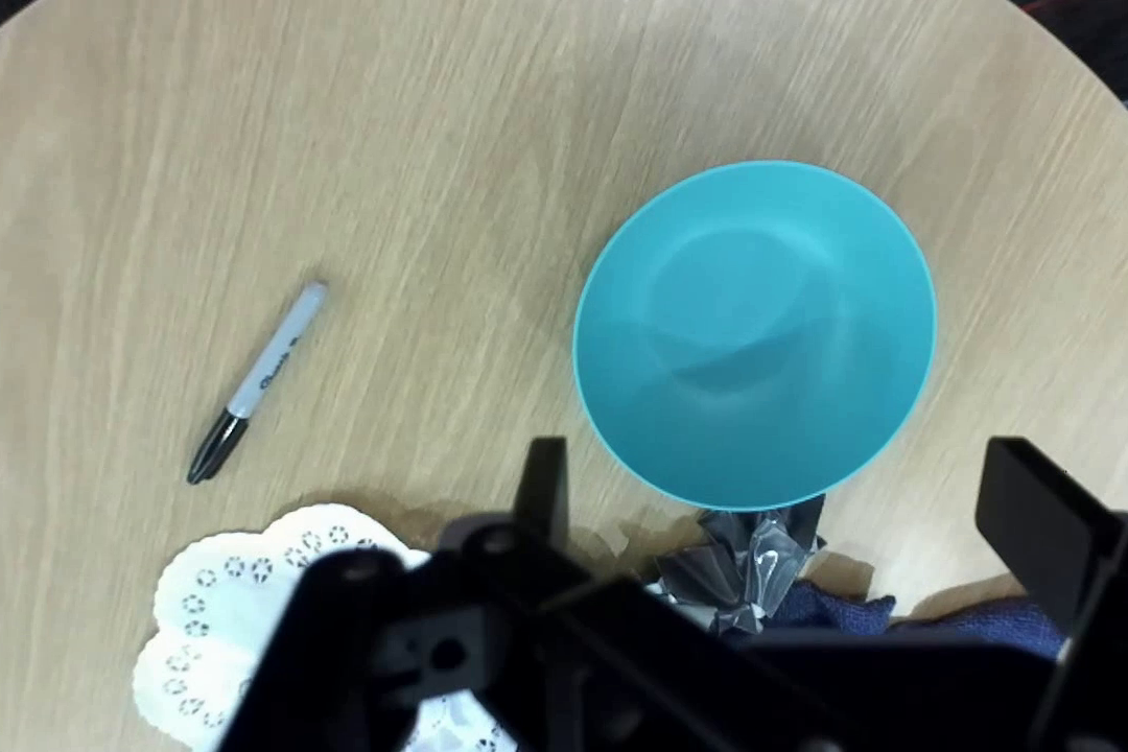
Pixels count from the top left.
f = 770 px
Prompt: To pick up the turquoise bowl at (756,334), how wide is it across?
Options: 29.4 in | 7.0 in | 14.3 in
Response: 7.0 in

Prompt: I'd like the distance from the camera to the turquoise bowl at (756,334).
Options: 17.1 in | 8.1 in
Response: 17.1 in

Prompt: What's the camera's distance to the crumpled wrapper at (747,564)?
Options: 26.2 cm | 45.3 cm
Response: 45.3 cm

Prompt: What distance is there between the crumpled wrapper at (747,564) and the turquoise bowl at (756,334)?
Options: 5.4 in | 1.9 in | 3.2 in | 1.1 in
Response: 5.4 in

